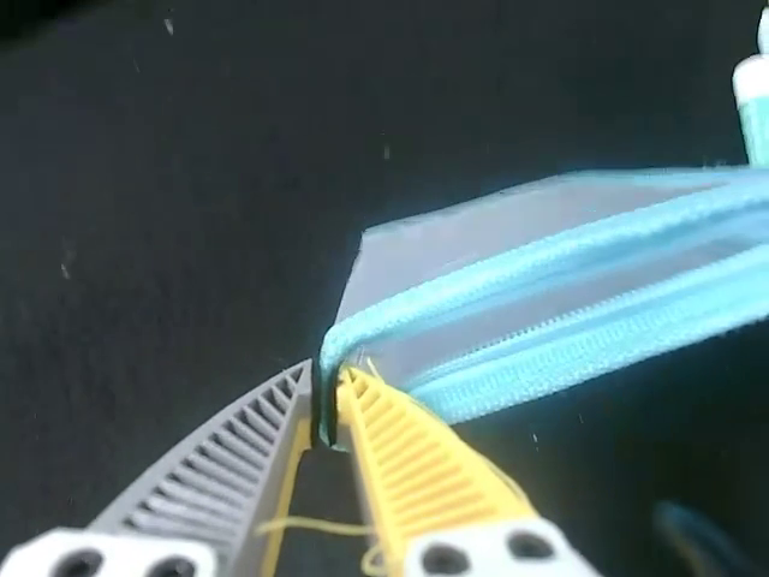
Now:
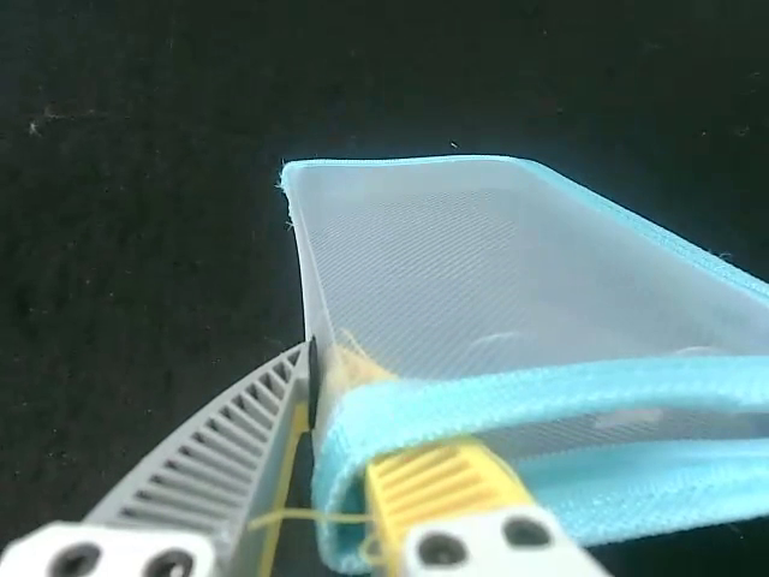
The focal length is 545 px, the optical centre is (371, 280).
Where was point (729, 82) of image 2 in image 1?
out of view
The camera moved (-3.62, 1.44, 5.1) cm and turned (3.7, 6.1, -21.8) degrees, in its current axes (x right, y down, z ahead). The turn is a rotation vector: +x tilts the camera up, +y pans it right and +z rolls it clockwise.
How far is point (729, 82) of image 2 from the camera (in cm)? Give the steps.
Same point in image 1: out of view, so can't triangulate
Depth by eye ≈ 33.3 cm
